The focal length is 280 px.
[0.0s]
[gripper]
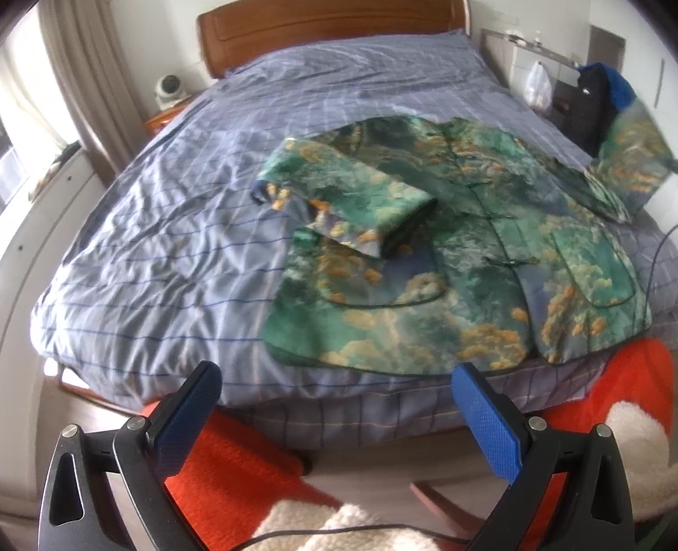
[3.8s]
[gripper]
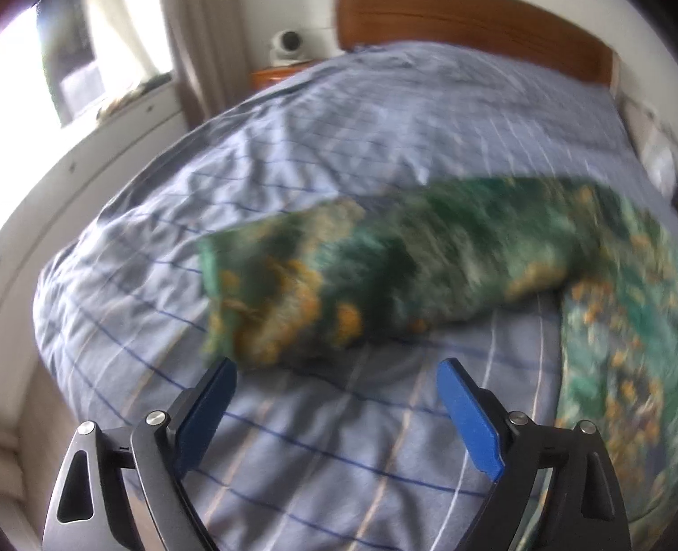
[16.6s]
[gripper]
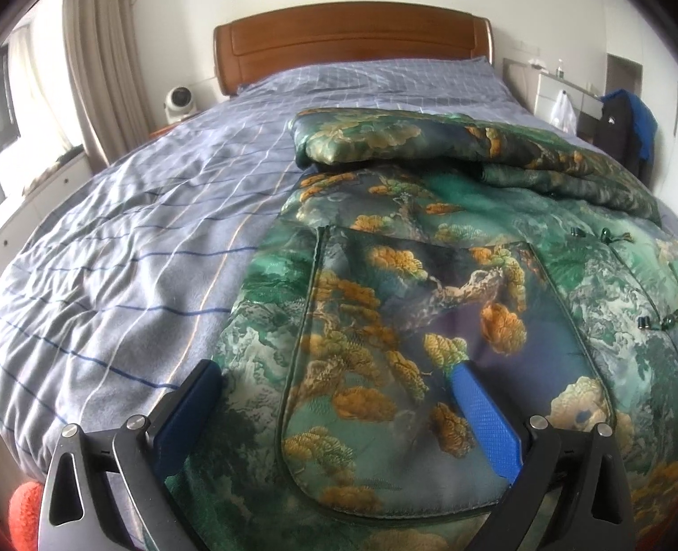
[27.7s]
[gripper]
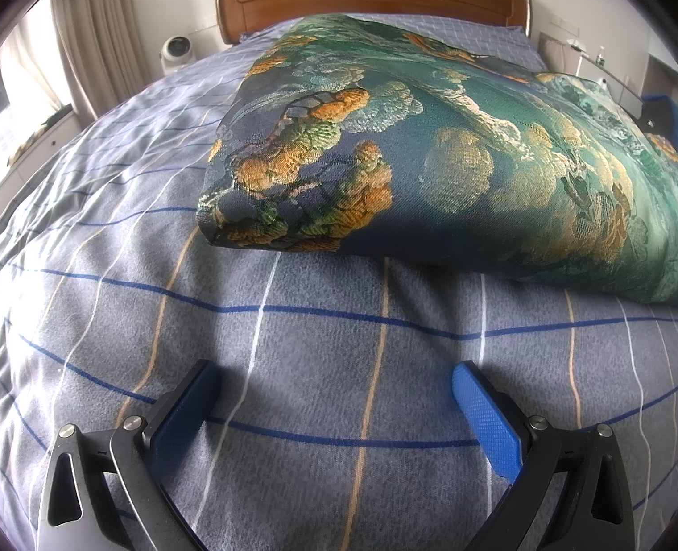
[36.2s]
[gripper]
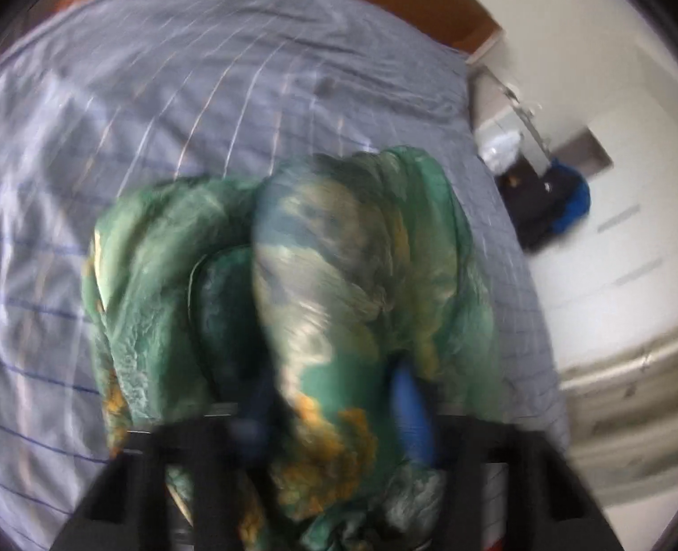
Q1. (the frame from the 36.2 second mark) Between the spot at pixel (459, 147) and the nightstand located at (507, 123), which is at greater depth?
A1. The nightstand located at (507, 123).

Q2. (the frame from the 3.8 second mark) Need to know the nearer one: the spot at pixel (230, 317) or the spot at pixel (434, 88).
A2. The spot at pixel (230, 317).

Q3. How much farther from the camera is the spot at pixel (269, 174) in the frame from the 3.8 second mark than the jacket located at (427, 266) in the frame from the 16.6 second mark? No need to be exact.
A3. 215 millimeters.

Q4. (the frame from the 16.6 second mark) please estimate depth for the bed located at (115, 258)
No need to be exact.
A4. About 204 millimeters.

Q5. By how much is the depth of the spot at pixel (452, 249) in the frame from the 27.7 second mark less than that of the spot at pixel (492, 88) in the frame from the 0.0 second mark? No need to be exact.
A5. 751 millimeters.

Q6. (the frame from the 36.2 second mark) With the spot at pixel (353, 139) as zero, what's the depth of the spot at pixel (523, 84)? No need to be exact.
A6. About 859 millimeters.

